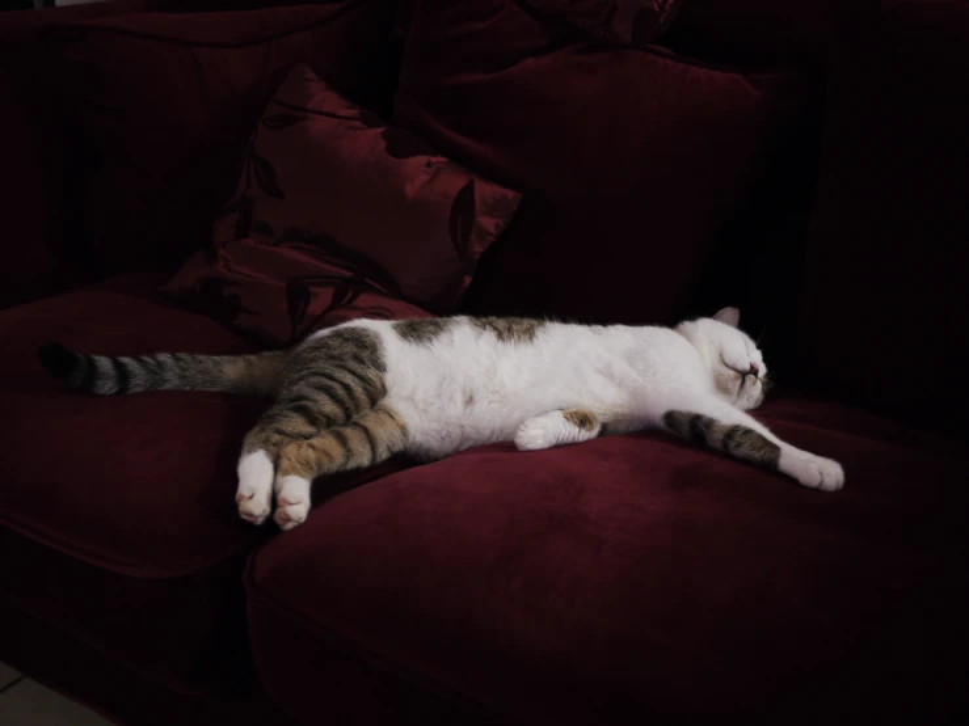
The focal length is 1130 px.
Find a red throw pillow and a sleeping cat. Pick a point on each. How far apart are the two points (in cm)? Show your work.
Red throw pillow: at (341, 223), depth: about 125.4 cm
Sleeping cat: at (466, 393), depth: about 117.6 cm
Difference across the image: about 23.4 cm
Depth difference = 125.4 - 117.6 = 7.8 cm
Straight-line distance = sqrt(difference across the image^2 + depth difference^2) = sqrt(23.4^2 + 7.8^2) = 24.7 cm
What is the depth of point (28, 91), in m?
1.389
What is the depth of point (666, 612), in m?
0.842
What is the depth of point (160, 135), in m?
1.370
